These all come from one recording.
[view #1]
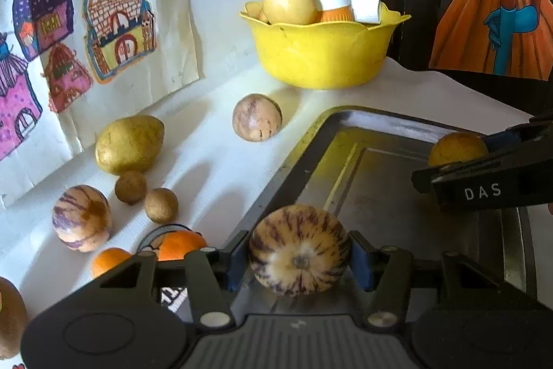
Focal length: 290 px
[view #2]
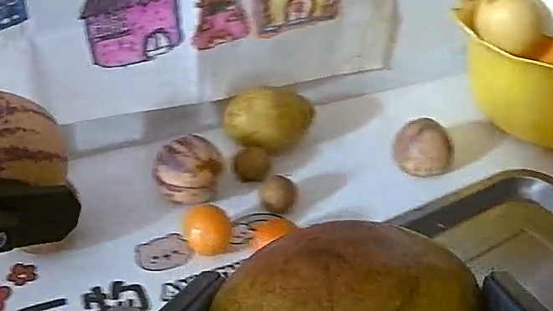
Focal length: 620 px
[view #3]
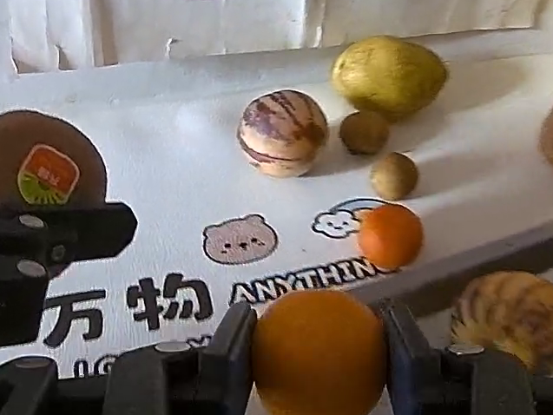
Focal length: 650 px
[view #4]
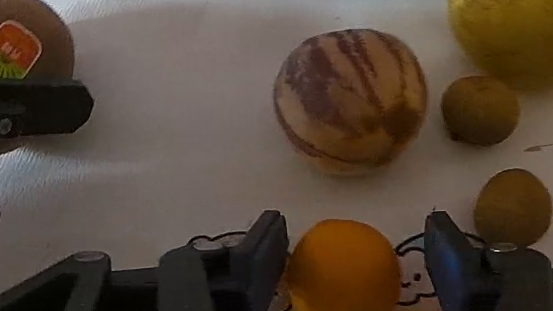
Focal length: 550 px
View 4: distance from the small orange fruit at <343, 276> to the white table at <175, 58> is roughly 12 cm
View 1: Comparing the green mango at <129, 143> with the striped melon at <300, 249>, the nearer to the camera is the striped melon.
